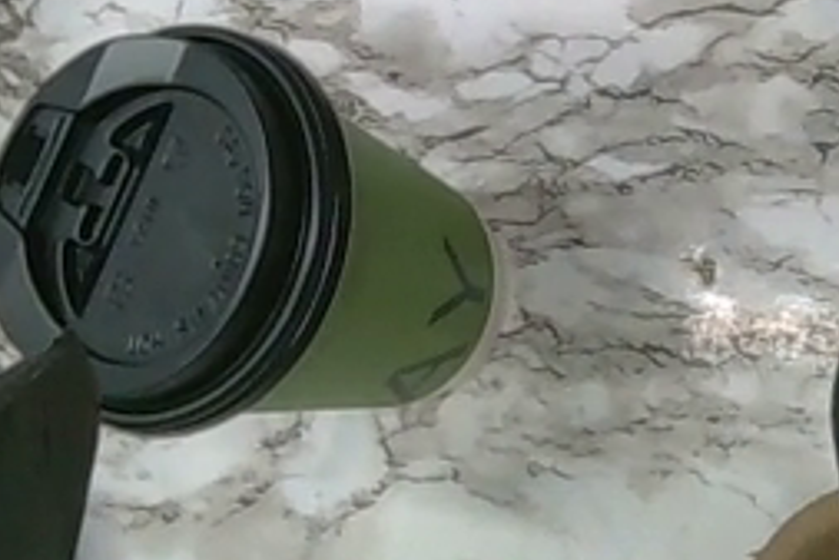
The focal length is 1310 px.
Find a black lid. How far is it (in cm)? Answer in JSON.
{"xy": [167, 190], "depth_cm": 27.3}
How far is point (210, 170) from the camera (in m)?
0.27
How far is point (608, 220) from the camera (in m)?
0.35
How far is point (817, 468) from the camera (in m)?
0.32
